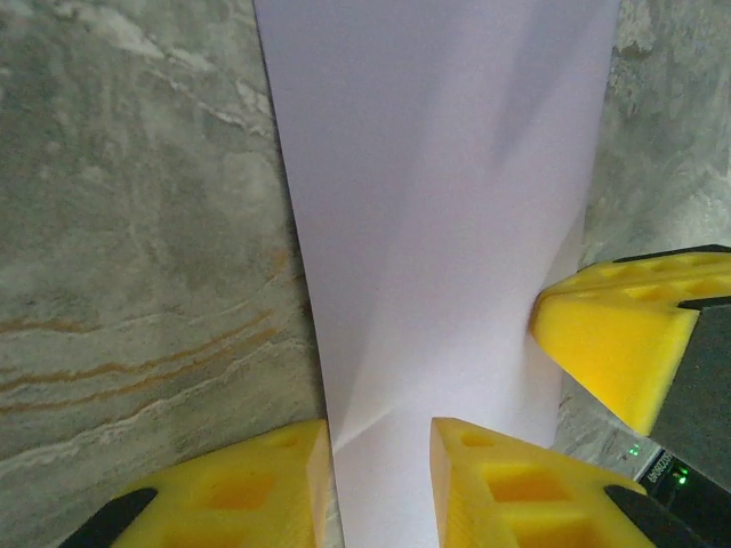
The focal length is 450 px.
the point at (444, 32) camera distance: 83 mm
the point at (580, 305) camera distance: 124 mm
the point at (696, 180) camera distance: 202 mm
